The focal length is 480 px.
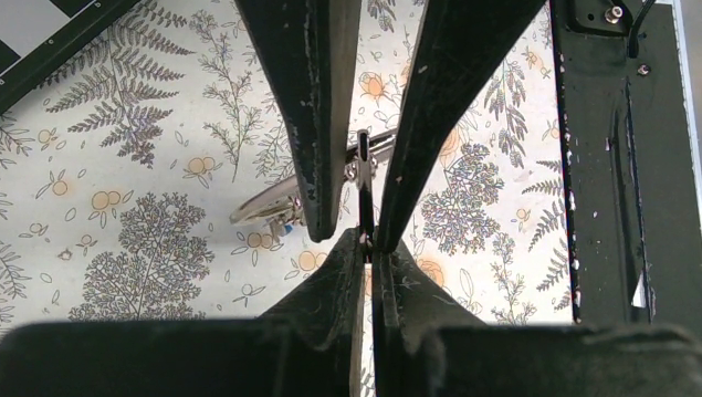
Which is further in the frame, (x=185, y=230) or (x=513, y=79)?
(x=513, y=79)

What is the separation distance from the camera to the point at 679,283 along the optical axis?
362 millimetres

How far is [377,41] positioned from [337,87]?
0.272 meters

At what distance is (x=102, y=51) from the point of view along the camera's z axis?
12.39 inches

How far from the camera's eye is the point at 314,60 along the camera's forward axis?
82 mm

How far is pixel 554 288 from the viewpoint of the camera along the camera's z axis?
34.6 centimetres

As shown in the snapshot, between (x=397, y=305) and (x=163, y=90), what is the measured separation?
0.928 ft

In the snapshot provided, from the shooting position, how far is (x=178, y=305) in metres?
0.300

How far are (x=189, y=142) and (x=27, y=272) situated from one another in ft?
0.389

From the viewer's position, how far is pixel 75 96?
30.8 centimetres

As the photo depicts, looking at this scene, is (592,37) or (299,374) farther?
(592,37)

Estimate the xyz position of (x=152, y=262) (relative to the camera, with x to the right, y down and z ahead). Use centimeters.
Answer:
(-12.2, 3.9, 30.1)

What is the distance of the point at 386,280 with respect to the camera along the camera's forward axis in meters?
0.097

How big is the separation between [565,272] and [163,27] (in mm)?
336

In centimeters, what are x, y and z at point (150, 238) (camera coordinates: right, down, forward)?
(-12.3, 2.4, 30.3)

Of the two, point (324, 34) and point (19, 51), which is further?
point (19, 51)

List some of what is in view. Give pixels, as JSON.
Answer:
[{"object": "thin dark strip", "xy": [364, 186]}]

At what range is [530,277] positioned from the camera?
34.3 centimetres
